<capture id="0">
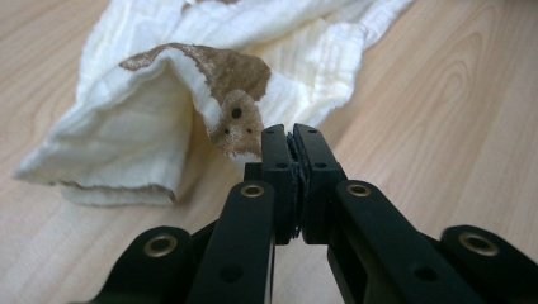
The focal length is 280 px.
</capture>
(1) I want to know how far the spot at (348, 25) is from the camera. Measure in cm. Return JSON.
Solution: {"answer_cm": 18.6}
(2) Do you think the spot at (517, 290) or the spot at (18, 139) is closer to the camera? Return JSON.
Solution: {"answer": "spot at (517, 290)"}
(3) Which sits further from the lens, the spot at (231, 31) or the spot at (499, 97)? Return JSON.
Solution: {"answer": "spot at (499, 97)"}
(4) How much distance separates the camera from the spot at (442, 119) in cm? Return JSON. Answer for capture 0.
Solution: {"answer_cm": 17.4}
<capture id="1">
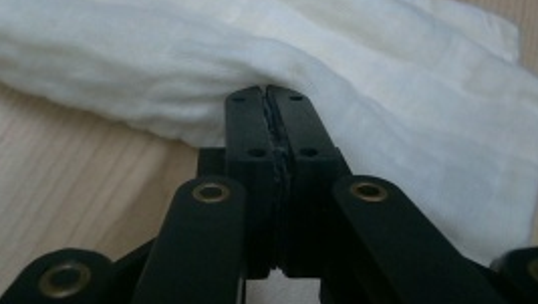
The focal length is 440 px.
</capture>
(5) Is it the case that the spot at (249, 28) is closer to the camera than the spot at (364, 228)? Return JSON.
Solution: {"answer": false}
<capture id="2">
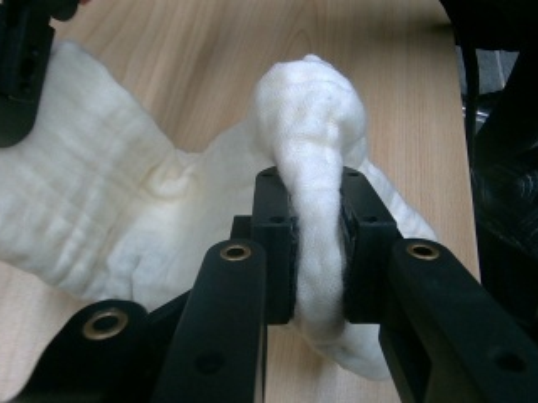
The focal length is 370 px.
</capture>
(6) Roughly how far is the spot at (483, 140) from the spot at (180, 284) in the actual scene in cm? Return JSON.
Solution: {"answer_cm": 40.8}
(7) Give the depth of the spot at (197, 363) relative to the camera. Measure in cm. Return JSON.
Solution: {"answer_cm": 4.7}
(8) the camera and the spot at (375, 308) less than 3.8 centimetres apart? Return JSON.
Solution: {"answer": false}
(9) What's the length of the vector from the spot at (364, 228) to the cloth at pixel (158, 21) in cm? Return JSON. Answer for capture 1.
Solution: {"answer_cm": 6.2}
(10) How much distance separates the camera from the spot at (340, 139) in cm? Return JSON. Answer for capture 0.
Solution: {"answer_cm": 15.7}
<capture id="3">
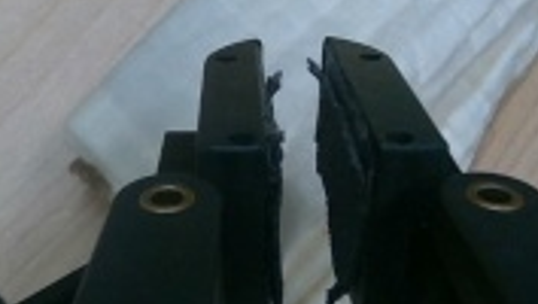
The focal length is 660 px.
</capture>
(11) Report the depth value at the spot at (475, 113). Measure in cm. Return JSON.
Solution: {"answer_cm": 16.7}
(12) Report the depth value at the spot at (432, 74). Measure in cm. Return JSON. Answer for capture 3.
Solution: {"answer_cm": 15.6}
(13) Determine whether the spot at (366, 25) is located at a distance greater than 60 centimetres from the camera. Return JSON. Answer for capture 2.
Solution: {"answer": false}
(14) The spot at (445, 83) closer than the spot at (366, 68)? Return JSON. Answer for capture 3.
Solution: {"answer": false}
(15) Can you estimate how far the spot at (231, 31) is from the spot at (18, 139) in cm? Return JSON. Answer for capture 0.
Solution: {"answer_cm": 12.1}
